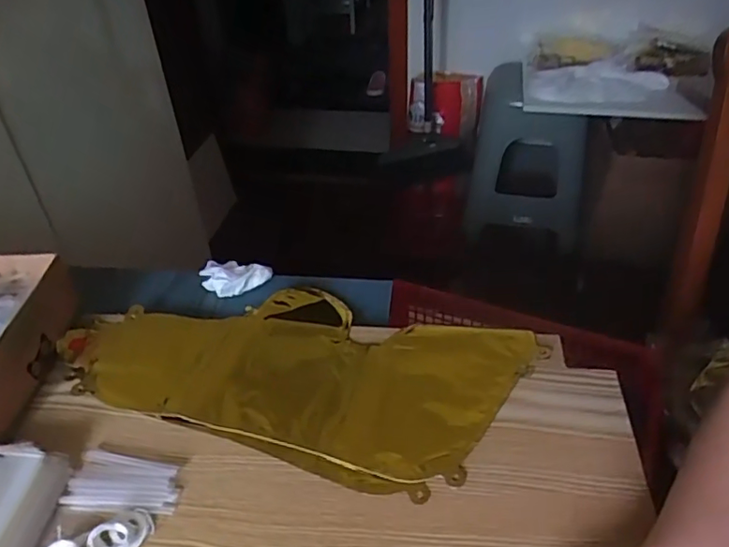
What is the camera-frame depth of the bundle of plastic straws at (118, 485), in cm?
44.4
